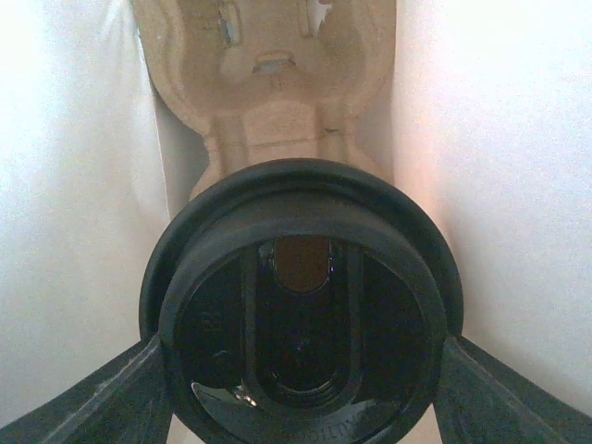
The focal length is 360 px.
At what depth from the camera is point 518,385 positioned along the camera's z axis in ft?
0.21

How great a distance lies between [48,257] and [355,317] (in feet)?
0.48

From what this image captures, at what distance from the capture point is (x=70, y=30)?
15.6 centimetres

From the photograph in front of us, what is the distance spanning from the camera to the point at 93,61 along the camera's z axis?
0.541ft

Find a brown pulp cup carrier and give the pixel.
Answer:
[268, 102]

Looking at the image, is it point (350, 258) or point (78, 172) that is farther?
point (78, 172)

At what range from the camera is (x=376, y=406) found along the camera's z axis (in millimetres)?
95

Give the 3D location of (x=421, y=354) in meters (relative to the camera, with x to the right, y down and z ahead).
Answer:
(0.033, 0.033, 0.091)

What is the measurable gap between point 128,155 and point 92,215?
3.5cm

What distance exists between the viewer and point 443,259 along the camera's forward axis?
103 mm

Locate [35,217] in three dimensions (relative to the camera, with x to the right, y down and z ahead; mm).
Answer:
(-113, -2, 157)

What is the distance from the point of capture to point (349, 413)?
0.10 metres

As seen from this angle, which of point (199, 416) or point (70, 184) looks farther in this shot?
point (70, 184)

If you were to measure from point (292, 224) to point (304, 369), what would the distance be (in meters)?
0.04

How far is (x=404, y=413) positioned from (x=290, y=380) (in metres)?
0.03

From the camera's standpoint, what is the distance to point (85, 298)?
178 millimetres

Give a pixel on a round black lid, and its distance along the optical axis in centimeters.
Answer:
(301,304), 9.5 centimeters

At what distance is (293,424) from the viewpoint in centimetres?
9.5
